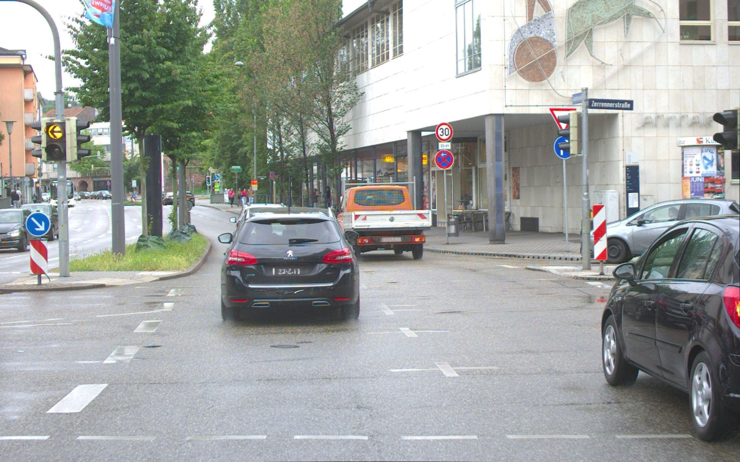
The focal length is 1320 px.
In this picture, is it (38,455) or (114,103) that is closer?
(38,455)

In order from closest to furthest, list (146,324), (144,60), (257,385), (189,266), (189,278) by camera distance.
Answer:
(257,385) → (146,324) → (189,278) → (189,266) → (144,60)

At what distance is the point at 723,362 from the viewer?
8.05 meters

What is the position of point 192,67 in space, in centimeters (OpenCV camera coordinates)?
(-437, -395, 3297)

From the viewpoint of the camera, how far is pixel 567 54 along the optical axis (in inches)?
1529

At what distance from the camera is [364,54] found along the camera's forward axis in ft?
216

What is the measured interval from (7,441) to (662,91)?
32999 mm

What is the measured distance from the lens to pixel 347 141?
2548 inches

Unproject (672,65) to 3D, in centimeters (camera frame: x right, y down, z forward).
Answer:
(912, -480, 3952)

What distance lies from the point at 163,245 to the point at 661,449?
25.3m

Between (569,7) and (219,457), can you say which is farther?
(569,7)

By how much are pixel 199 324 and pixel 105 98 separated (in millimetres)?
16300

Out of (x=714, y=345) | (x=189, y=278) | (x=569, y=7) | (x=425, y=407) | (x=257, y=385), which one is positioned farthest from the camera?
(x=569, y=7)

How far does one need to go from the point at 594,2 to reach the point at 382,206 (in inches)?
383

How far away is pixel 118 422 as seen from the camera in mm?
9636

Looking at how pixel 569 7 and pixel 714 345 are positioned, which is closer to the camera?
pixel 714 345

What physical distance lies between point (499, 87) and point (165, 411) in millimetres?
29298

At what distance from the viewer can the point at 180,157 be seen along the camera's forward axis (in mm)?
40551

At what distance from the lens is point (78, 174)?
25.8 metres

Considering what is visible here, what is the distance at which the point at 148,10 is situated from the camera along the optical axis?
3182 cm

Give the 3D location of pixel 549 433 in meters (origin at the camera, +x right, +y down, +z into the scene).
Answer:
(1.25, 1.42, 9.06)

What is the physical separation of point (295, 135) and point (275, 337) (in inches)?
2533

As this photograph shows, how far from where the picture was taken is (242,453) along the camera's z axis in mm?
8434
